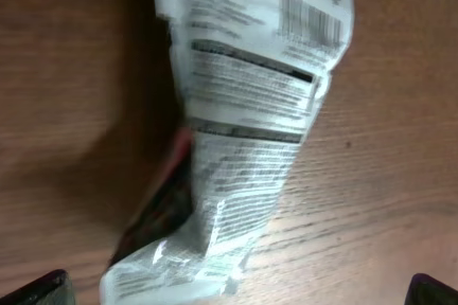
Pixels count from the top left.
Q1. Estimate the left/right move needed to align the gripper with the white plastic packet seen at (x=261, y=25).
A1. right by 0.7 cm

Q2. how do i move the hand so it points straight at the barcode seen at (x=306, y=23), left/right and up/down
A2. right by 2.2 cm, then up by 6.6 cm

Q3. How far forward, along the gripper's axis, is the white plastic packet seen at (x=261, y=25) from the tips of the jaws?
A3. 3.7 cm

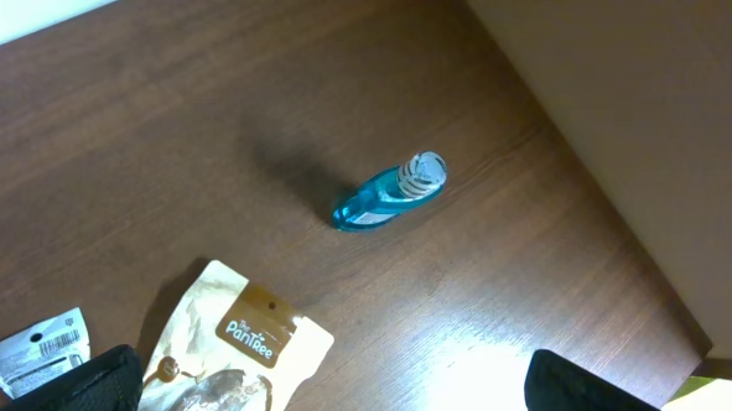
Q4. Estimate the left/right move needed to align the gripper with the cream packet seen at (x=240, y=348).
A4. left by 9.0 cm

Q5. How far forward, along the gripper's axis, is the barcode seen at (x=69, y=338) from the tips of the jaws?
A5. 22.3 cm

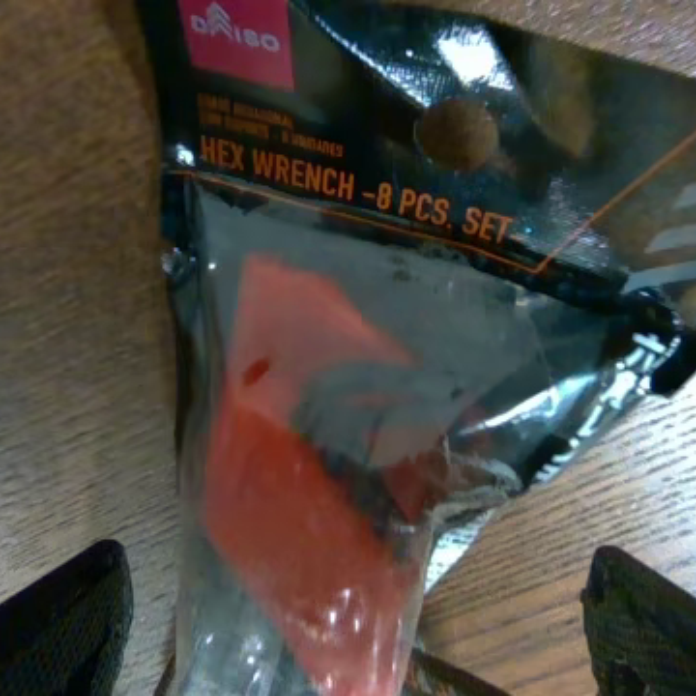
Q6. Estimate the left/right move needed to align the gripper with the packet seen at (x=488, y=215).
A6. right by 2.0 cm

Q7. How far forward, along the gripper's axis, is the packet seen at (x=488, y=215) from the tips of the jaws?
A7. 2.1 cm

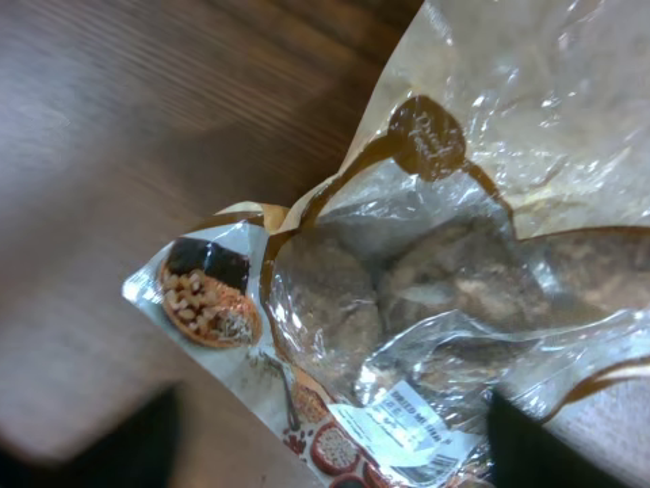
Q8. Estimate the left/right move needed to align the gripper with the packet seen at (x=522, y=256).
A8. right by 5.5 cm

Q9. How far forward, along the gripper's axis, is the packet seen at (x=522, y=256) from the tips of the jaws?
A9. 4.1 cm

